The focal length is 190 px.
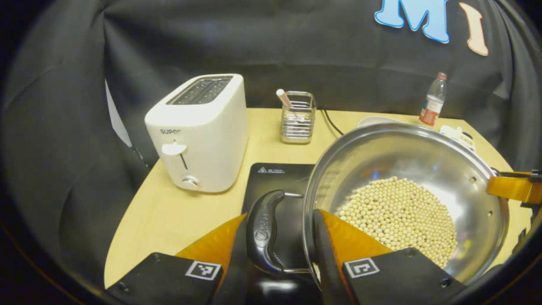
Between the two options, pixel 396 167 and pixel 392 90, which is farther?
pixel 392 90

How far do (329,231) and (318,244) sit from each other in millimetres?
15

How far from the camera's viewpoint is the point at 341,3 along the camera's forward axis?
352 mm

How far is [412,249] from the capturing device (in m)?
0.06

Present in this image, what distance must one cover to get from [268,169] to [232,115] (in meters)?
0.12

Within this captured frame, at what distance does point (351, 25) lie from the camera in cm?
40.2

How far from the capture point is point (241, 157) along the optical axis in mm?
396

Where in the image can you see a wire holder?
[298, 117]

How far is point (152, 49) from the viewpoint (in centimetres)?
42.7

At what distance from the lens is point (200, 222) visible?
0.29 meters

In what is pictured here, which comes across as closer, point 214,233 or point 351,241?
point 351,241

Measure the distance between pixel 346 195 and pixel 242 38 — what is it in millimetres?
511

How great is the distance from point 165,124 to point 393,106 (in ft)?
2.36

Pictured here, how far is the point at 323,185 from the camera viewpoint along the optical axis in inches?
7.06

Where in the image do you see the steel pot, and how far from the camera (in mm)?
(403, 164), 224 mm

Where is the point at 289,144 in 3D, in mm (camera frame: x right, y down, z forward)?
(45, -23, 467)

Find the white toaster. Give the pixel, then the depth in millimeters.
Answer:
(199, 132), 241 millimeters

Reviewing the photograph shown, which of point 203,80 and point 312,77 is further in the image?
point 312,77

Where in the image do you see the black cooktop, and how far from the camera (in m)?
(270,182), 0.297 m

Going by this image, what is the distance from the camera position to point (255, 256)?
10.1 cm

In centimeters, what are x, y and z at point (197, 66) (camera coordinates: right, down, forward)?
(-22.9, -29.2, 49.3)
